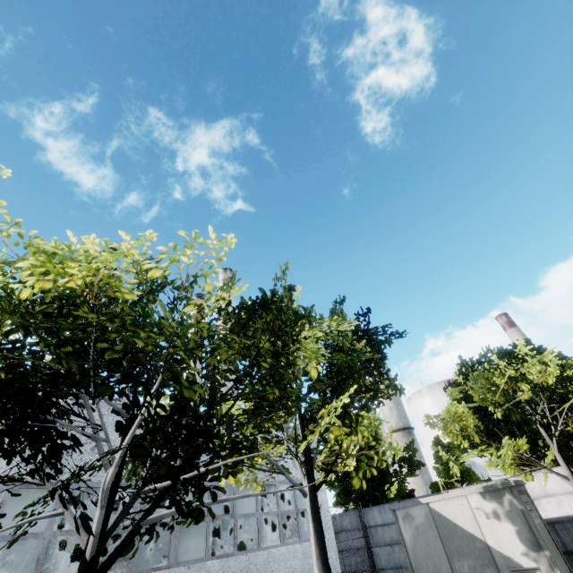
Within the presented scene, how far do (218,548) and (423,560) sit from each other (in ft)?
28.6

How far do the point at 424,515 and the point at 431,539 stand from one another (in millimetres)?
809

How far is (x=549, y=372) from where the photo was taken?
10547 mm

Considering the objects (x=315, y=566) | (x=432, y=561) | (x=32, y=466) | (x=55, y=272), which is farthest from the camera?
(x=432, y=561)

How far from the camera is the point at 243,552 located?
1167 cm

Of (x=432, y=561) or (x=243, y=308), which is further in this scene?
(x=432, y=561)

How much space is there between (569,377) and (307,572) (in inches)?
543

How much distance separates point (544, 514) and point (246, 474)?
1395 centimetres

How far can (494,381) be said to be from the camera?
11477 millimetres

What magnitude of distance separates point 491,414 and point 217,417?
1546cm

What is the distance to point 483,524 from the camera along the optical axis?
11336 millimetres

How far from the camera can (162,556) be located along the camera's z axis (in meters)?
10.6

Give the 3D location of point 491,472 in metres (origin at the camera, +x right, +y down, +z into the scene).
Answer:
(54.27, 49.28, 76.00)

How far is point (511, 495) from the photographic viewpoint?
11.1 meters

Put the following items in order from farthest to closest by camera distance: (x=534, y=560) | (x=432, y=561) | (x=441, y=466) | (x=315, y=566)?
1. (x=441, y=466)
2. (x=432, y=561)
3. (x=534, y=560)
4. (x=315, y=566)

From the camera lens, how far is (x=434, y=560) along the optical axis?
1191cm

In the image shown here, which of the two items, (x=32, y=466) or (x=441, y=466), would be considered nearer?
(x=32, y=466)

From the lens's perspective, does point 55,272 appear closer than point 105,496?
Yes

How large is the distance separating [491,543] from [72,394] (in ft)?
50.0

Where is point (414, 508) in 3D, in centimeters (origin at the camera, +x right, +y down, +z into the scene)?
(587, 1013, 1309)

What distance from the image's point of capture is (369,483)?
21031 mm

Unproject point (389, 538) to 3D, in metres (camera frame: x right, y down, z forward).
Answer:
(5.90, 14.50, 16.48)

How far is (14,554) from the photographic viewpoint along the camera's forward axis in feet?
211
